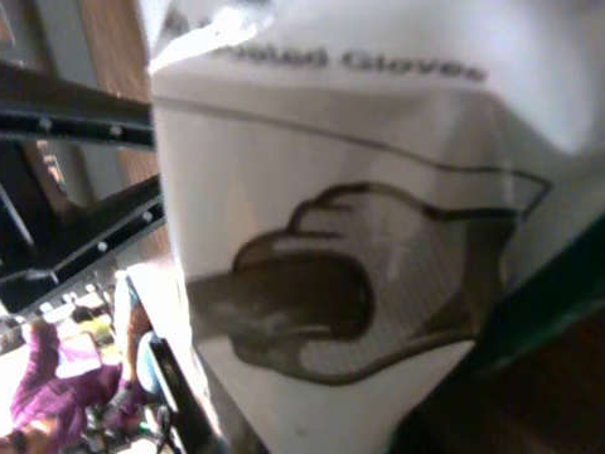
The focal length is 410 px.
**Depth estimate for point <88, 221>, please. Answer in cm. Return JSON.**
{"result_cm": 13.5}

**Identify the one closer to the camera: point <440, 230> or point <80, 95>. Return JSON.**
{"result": "point <440, 230>"}

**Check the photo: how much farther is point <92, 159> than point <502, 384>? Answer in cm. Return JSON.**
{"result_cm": 29.2}

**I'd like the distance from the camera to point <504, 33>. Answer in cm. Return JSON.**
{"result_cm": 4.7}

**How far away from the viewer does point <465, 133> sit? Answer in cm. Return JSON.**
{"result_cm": 5.3}

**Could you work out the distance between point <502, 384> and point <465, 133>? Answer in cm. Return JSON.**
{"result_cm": 4.5}

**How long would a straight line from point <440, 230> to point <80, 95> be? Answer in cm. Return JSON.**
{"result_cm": 10.8}

